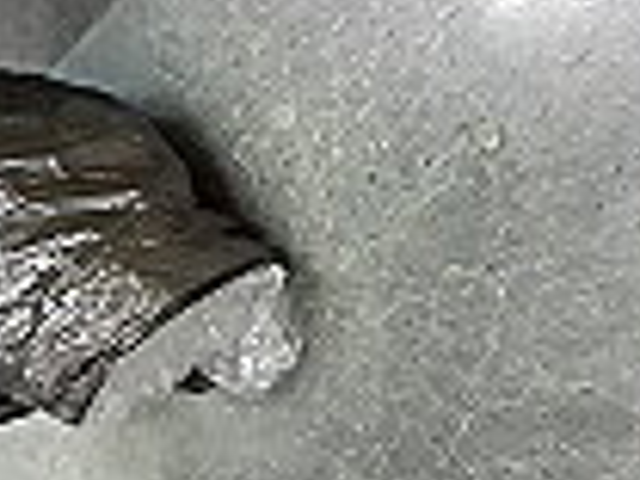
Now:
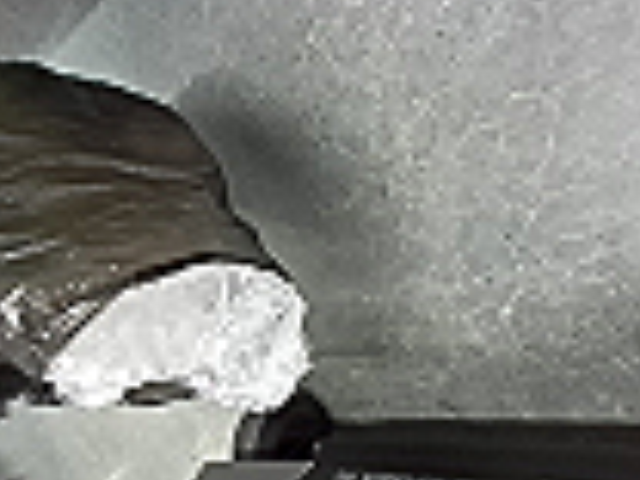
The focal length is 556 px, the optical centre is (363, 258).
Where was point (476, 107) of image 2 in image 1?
[408, 274]
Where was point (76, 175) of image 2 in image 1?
moved
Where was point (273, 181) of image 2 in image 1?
hidden
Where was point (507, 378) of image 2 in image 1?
out of view
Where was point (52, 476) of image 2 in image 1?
out of view
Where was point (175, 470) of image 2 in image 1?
out of view
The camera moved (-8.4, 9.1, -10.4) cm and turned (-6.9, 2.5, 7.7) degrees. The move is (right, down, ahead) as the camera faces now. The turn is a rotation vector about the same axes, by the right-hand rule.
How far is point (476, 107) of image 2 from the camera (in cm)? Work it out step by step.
Same point in image 1: (408, 274)
Lens distortion: small
Corrected for the turn = (408, 274) rotated by (6.9, -2.5, -7.7) degrees = (381, 203)
Shift in y = 203 − 107 = 96 px
Pixels from centre = 203 − 258 = -55 px
Depth = (focal length × move down − pixels from centre × move ahead) ÷ shift = (556 × 9.1 − (-55) × (-10.4)) ÷ 96 = (5059.6 − 572) ÷ 96 = 4487.6 ÷ 96 = 46.7 cm
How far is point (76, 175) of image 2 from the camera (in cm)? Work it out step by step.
Same point in image 1: it moved, so can't triangulate
Depth by eye ≈ 40.7 cm
